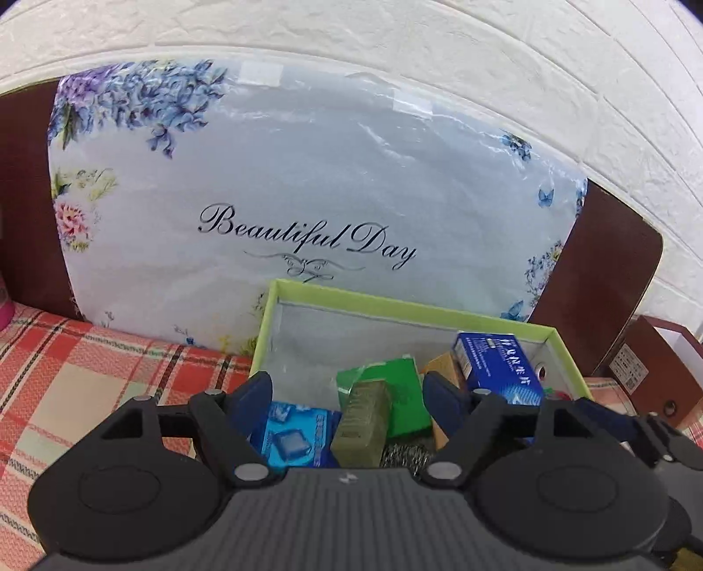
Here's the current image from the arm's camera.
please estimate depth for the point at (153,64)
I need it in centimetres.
16.1 cm
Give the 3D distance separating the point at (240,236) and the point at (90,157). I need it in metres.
0.150 m
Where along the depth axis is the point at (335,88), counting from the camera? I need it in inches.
7.3 in
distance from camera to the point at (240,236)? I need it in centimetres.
23.9 cm
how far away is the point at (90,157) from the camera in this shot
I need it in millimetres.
181 mm
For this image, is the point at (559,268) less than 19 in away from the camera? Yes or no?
yes
